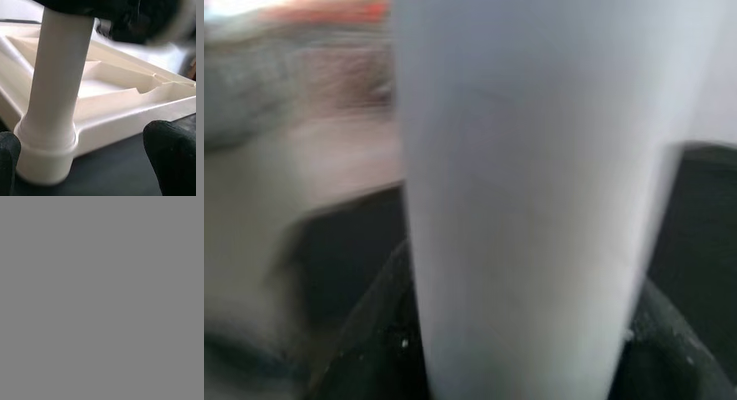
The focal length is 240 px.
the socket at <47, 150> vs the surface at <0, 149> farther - The socket at <47, 150>.
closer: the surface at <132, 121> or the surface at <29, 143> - The surface at <29, 143>.
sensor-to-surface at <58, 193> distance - 18.8 cm.
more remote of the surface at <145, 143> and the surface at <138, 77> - The surface at <138, 77>.
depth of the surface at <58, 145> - 18.4 cm.
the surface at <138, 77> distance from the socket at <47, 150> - 31.4 cm.
